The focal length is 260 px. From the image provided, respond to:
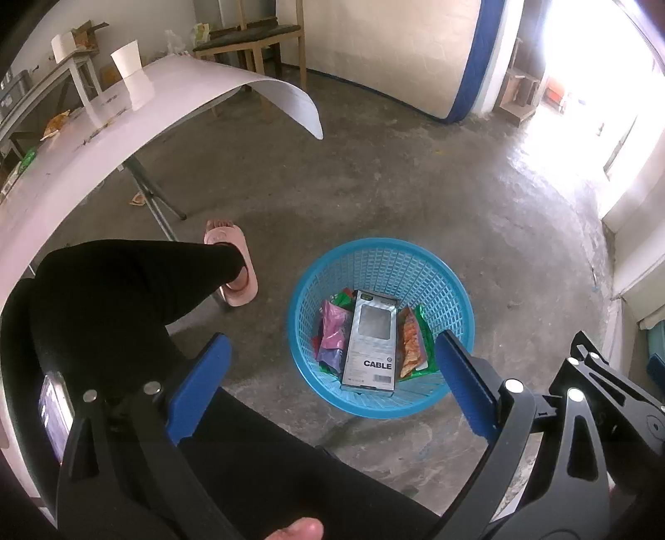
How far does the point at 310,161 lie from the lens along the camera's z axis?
0.81 meters

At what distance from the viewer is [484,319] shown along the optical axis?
1.742ft

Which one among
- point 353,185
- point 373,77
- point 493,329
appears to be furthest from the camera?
point 373,77

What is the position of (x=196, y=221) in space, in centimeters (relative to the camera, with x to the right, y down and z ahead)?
(-42.4, -13.8, 68.9)

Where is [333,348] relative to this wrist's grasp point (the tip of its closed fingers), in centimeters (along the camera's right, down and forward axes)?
(-0.2, 9.2, 24.7)

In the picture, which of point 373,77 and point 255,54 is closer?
point 255,54

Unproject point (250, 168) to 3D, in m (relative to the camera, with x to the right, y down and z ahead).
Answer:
(-0.293, -0.341, 0.805)

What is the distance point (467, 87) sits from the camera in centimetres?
80.0

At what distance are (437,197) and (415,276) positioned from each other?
1.444 ft

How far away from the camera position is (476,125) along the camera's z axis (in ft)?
3.35

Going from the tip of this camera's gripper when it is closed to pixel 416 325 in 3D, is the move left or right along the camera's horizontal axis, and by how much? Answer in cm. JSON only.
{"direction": "right", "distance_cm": 13.0}

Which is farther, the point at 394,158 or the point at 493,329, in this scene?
the point at 394,158

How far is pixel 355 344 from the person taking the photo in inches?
15.13

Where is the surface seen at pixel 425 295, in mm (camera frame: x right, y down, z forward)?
(153, 50, 412)

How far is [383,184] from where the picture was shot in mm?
753

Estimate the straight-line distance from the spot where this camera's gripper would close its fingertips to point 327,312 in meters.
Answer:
0.28

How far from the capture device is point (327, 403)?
452 mm

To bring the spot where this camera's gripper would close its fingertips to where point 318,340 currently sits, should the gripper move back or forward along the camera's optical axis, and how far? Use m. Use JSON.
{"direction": "forward", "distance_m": 0.248}

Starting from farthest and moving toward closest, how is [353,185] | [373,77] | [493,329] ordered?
[373,77], [353,185], [493,329]

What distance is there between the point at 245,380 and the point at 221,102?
1453mm

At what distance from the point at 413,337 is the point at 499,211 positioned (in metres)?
0.61

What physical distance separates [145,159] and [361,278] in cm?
121.3

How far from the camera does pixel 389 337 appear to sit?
401mm

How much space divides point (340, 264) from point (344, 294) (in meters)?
0.08

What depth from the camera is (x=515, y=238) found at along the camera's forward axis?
0.66 metres
